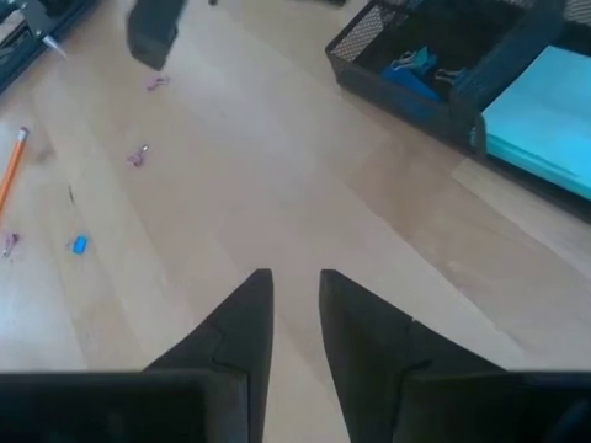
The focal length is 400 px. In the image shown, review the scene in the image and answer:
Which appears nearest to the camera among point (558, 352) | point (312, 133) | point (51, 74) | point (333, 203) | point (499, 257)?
point (558, 352)

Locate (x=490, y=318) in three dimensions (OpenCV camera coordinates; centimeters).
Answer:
(9.9, 4.9, 21.0)

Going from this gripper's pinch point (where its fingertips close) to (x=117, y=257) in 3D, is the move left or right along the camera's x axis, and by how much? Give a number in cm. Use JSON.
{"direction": "left", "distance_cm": 15.2}

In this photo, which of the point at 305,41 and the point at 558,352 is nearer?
the point at 558,352

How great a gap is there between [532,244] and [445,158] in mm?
71

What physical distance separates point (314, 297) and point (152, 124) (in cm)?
24.2

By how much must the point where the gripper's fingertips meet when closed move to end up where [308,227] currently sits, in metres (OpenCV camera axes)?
(0.006, -0.015, 0.160)

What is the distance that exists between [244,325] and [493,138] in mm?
213

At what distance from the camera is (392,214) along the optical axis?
0.252 m

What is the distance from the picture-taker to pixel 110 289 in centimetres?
31.2

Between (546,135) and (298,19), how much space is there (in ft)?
0.764

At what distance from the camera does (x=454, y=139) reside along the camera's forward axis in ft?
0.812

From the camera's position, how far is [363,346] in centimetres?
7.5

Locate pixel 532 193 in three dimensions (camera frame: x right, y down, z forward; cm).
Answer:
(13.0, -1.5, 22.8)

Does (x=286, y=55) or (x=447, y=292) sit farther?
(x=286, y=55)

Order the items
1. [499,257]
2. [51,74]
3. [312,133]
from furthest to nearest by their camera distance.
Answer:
[51,74] → [312,133] → [499,257]

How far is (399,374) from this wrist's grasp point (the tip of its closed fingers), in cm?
5.1

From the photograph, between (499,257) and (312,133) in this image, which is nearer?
(499,257)

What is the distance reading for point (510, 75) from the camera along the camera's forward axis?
0.241 m

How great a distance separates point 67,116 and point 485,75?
43.1 centimetres

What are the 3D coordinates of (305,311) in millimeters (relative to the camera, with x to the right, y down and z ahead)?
(6, 56, 246)

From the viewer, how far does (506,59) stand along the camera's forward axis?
9.16 inches

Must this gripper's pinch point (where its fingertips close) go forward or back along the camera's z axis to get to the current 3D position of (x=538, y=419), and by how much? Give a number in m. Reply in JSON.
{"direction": "back", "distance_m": 0.073}

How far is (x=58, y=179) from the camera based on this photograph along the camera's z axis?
1.312 feet

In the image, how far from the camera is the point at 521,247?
0.717ft

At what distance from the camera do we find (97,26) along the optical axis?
50.2cm

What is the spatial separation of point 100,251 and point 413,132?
0.882 feet
